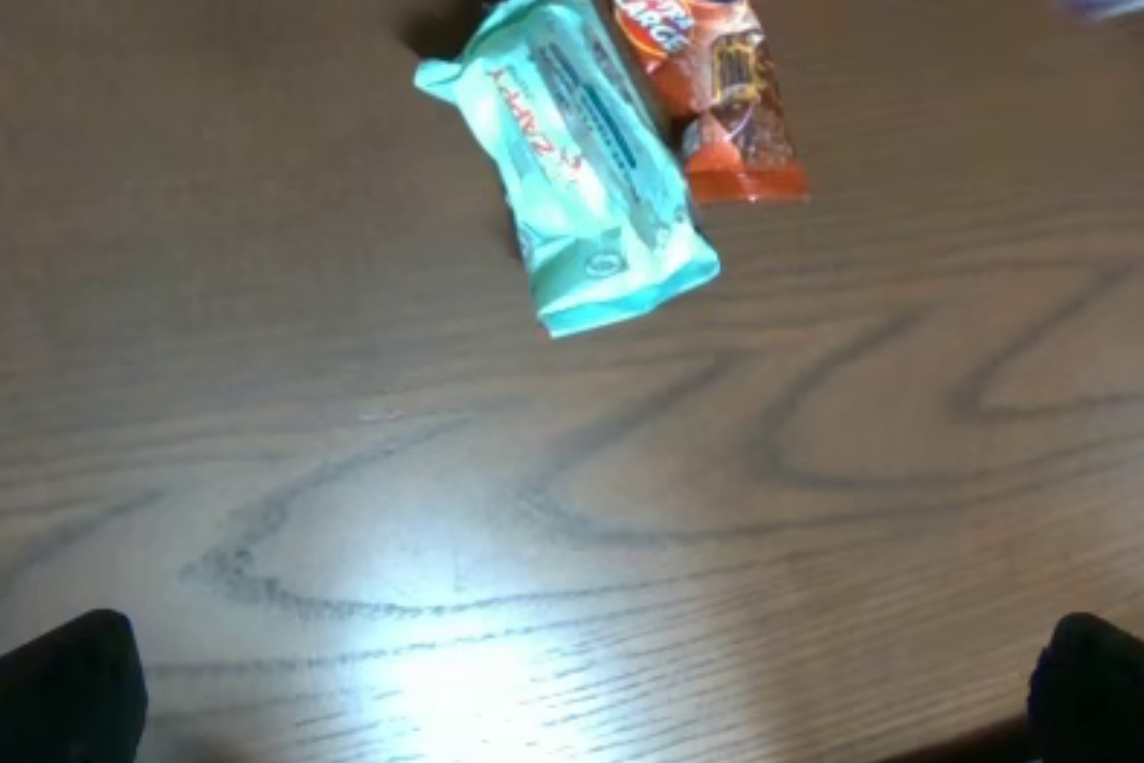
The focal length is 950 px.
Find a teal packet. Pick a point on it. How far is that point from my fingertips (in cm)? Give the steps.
Where the fingertips would meet: at (573, 666), depth ≈ 9.5 cm
Teal packet: at (538, 85), depth ≈ 30.2 cm
Forward = object depth - fingertip depth = 30.2 - 9.5 = 20.7 cm
Right of the fingertips ≈ -1.3 cm
Down from the fingertips ≈ -11.3 cm
Straight-line distance = √(forward² + right² + down²) = √(20.7² + (-1.3)² + (-11.3)²) = 23.6 cm
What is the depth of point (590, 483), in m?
0.369
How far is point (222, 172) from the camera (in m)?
0.321
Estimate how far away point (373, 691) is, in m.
0.355
